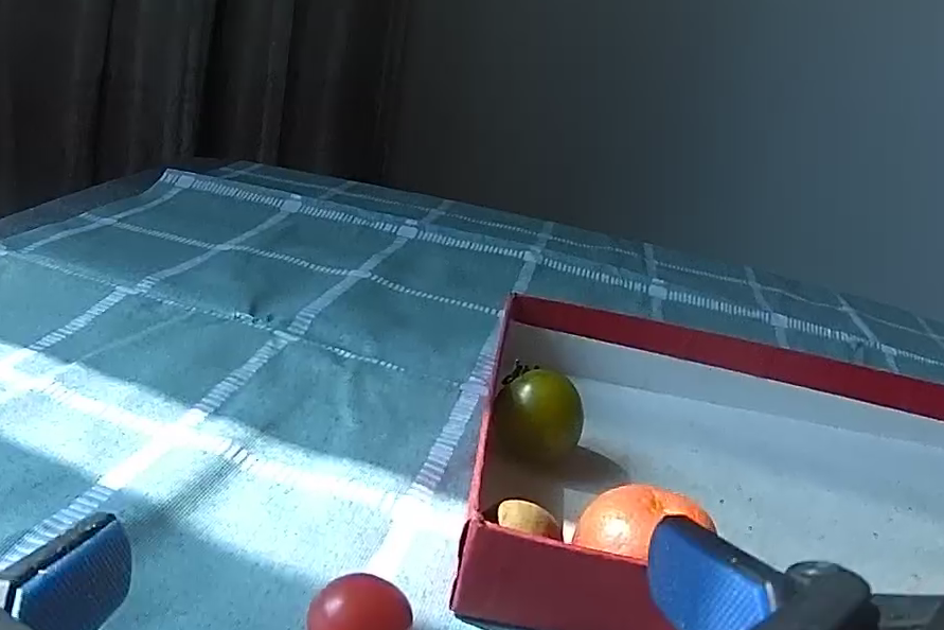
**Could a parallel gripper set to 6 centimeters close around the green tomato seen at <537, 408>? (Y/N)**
Y

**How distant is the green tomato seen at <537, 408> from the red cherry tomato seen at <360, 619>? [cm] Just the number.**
12.2

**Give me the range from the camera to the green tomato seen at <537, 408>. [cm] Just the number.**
27.9

